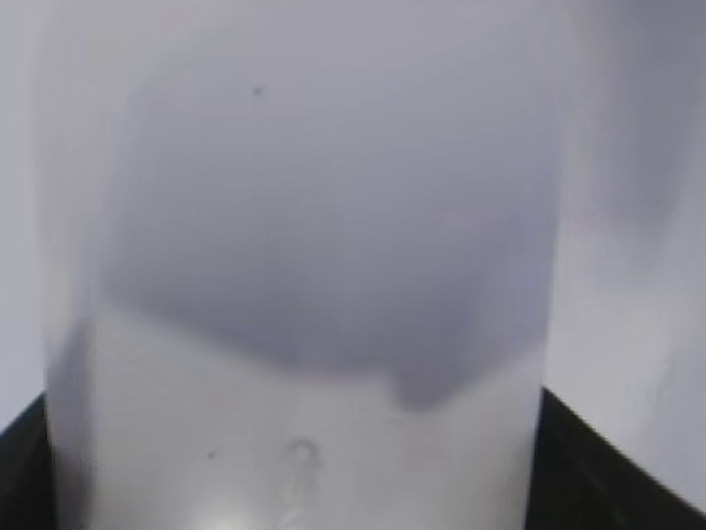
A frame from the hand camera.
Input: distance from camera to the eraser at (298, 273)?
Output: 0.093 metres
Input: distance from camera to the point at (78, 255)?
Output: 0.090 metres
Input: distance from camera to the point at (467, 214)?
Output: 0.094 metres
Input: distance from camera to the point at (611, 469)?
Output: 0.092 metres
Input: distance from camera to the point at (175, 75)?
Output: 0.087 metres
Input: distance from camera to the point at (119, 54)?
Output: 0.086 metres
